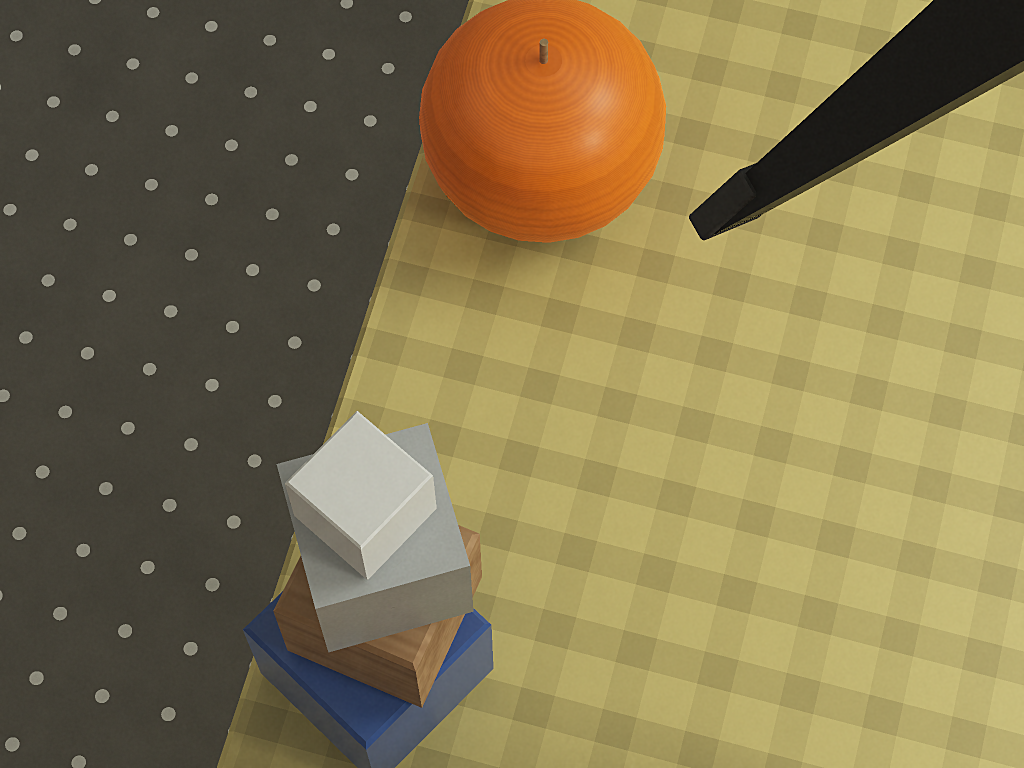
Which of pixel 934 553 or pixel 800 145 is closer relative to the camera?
pixel 800 145

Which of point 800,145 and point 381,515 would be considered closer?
point 800,145

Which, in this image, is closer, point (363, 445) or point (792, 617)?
point (363, 445)

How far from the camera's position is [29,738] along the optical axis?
4.821 feet

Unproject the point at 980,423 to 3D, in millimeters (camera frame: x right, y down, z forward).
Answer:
(145, 12, 681)

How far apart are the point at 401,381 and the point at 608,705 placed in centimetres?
12.1

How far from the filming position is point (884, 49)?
1.271 ft

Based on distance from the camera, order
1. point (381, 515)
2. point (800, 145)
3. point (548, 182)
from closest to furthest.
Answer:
point (800, 145) → point (381, 515) → point (548, 182)

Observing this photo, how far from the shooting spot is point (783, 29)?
73.5cm

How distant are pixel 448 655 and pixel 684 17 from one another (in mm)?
250

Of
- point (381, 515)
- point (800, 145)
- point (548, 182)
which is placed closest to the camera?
point (800, 145)

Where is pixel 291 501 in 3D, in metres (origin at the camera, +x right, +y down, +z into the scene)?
(-0.052, 0.028, 0.524)

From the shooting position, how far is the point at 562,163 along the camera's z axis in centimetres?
65.0

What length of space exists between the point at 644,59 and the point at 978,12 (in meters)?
0.305

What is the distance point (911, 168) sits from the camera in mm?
715

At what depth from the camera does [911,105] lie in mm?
387

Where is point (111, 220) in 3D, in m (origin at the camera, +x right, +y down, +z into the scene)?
(-0.294, -0.120, 1.617)

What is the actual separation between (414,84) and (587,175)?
102.4cm

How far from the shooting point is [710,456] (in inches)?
26.67

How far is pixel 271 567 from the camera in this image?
1514 millimetres

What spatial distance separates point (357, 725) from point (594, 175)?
0.583 ft

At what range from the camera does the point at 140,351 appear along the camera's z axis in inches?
62.07

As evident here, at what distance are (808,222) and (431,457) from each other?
214 mm
